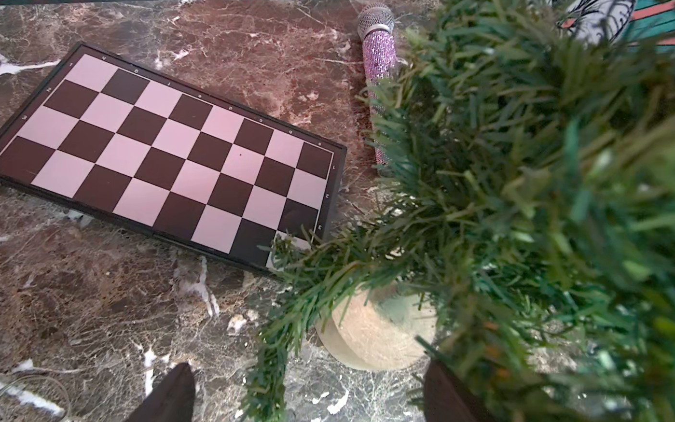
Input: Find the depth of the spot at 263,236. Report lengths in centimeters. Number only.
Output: 27.4
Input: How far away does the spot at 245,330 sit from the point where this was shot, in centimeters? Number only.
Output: 26.8
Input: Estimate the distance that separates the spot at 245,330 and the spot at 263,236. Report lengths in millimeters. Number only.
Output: 73
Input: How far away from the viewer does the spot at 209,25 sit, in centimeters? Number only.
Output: 38.1
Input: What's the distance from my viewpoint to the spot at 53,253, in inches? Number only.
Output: 9.4
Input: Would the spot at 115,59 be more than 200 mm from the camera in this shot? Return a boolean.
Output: True
